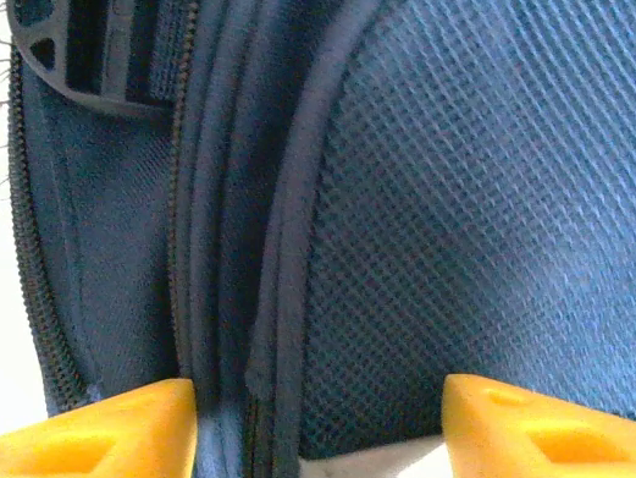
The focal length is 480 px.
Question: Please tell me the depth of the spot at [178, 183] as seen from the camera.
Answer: About 8.5 centimeters from the camera.

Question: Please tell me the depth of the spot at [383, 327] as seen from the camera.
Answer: About 8.7 centimeters from the camera.

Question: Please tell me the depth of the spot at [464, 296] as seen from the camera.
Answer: About 8.8 centimeters from the camera.

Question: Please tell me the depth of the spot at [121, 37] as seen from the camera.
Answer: About 8.8 centimeters from the camera.

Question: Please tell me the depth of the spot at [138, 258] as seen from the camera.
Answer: About 9.9 centimeters from the camera.

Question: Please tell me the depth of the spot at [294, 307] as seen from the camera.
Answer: About 8.3 centimeters from the camera.

